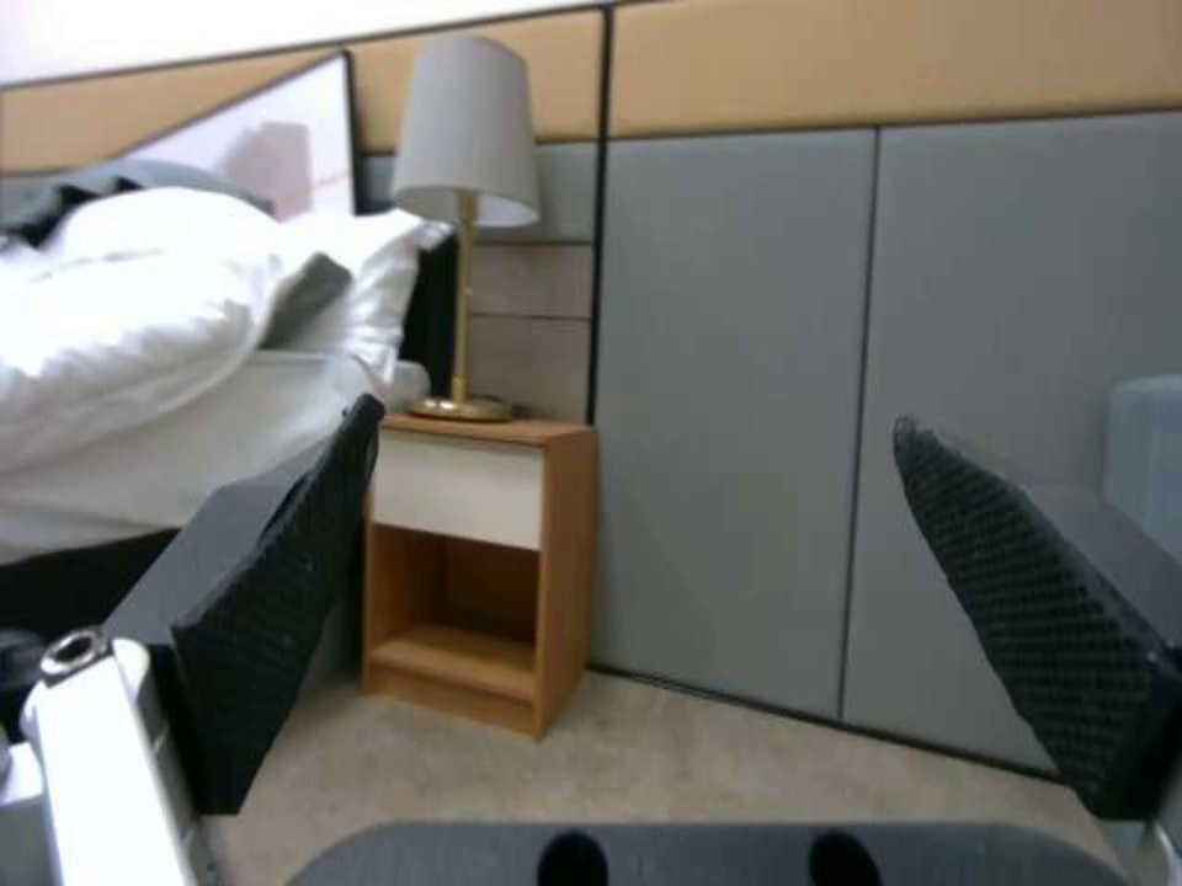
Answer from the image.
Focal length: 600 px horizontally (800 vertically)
Question: how wide would u say the wooden nightstand is
Answer: Approx. 1.5 feet

Question: What depth does the camera see the wooden nightstand at?
Answer: Approx. 4.7 feet

